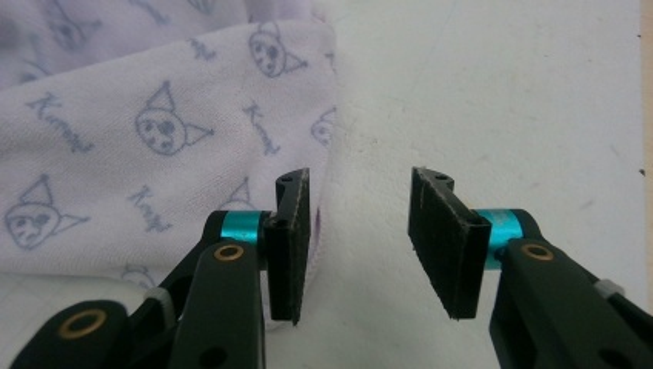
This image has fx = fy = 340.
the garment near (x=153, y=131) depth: 12.3cm
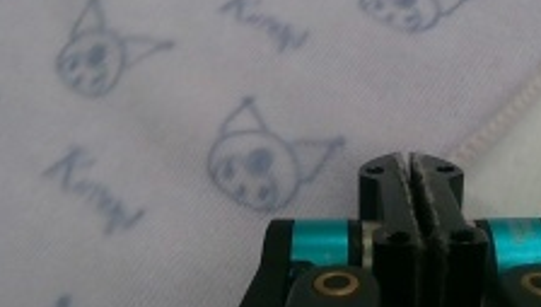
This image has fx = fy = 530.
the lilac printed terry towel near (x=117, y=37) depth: 15.0cm
